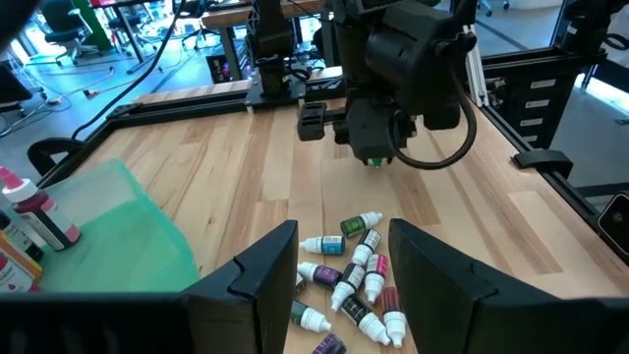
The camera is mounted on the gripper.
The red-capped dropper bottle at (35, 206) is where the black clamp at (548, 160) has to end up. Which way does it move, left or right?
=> Left
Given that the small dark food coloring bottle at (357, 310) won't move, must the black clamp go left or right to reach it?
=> Left
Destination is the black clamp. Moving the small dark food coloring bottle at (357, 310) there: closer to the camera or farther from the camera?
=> Farther
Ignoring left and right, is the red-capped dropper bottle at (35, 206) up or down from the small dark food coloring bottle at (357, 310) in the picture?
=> Up
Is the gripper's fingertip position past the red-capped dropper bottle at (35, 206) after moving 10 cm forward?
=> No
